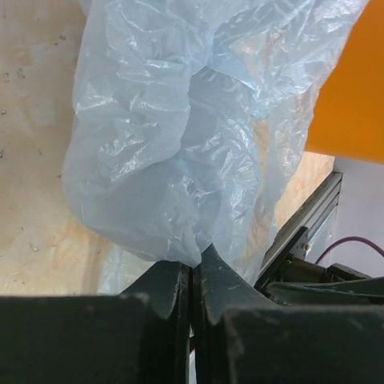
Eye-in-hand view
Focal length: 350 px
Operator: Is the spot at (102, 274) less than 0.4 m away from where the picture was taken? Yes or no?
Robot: Yes
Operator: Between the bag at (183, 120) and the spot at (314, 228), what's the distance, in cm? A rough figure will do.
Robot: 57
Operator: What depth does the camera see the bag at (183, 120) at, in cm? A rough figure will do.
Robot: 13
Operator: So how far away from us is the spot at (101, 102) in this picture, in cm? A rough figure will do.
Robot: 13
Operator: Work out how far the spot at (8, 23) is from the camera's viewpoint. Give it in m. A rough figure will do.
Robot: 0.15
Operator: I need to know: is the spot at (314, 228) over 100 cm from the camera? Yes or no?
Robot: No
